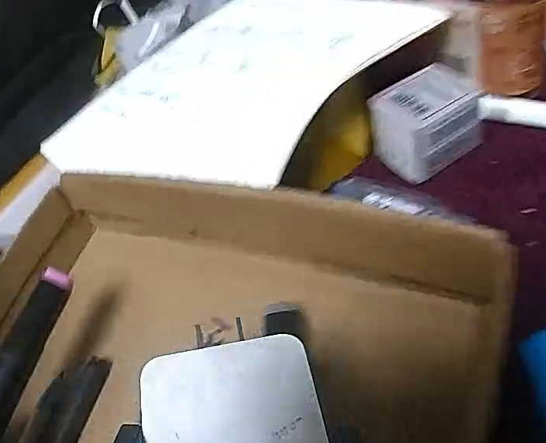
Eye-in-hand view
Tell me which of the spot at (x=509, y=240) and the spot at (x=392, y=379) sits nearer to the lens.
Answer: The spot at (x=392, y=379)
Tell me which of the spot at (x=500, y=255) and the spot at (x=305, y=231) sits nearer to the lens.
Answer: The spot at (x=500, y=255)
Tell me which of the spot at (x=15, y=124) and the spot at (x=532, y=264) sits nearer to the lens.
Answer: The spot at (x=532, y=264)
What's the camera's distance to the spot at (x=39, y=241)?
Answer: Around 212 mm
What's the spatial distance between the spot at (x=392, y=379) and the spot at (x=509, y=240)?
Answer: Around 86 mm
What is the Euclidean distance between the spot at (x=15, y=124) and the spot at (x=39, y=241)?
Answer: Around 852 mm
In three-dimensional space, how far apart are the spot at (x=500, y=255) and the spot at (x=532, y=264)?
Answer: Around 55 mm
